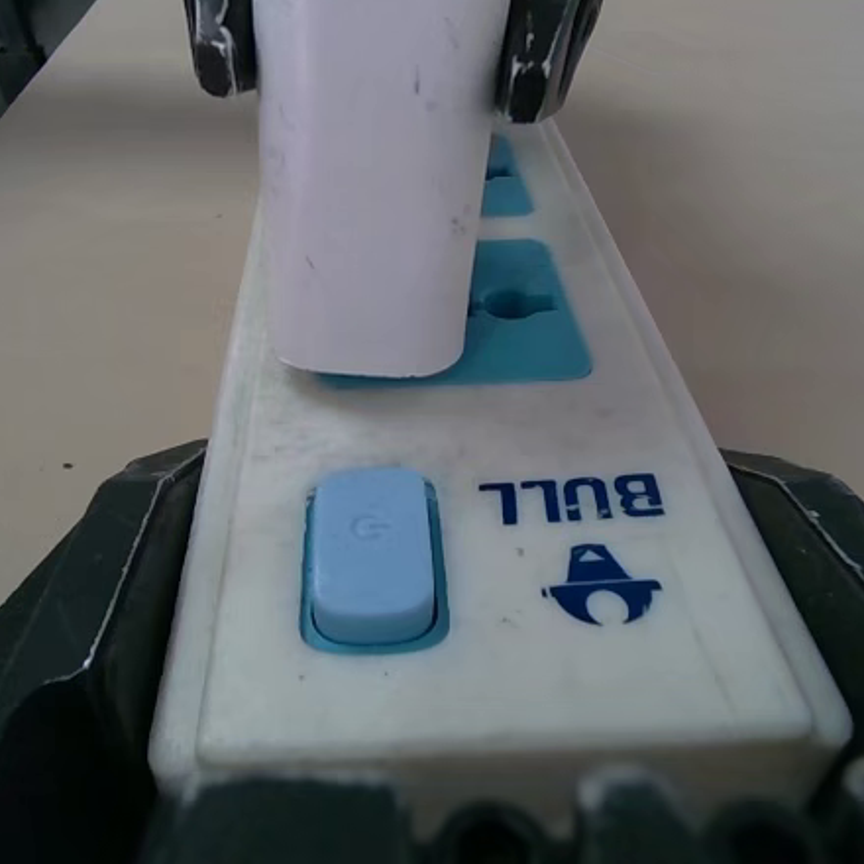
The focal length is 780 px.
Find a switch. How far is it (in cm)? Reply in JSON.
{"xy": [372, 568], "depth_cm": 6.9}
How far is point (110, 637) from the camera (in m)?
0.063
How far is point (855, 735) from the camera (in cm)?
6.3
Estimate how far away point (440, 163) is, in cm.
7.5
